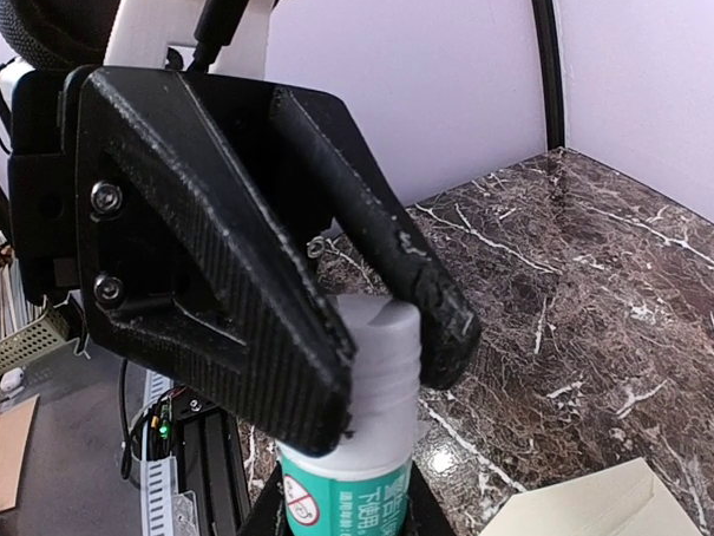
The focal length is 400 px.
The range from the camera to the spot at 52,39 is 4.2 in.
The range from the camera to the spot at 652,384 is 12.3 in.
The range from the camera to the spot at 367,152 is 3.4 in.
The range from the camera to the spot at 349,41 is 22.0 in.
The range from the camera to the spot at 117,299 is 3.1 in.
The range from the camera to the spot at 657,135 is 20.2 in.
